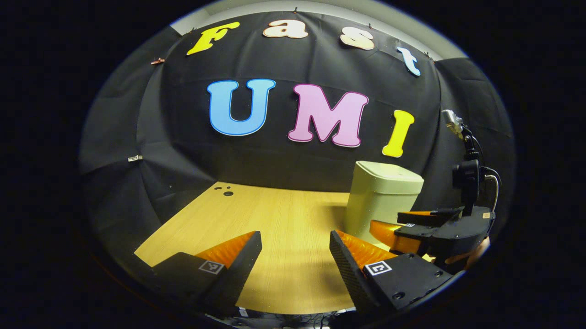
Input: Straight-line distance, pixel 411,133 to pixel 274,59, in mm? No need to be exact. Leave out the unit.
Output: 829
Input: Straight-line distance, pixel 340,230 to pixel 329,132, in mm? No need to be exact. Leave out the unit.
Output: 492
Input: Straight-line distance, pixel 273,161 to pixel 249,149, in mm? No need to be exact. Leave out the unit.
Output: 144
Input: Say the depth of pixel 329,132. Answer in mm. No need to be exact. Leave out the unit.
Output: 663
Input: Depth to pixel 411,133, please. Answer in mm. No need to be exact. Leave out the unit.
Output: 599
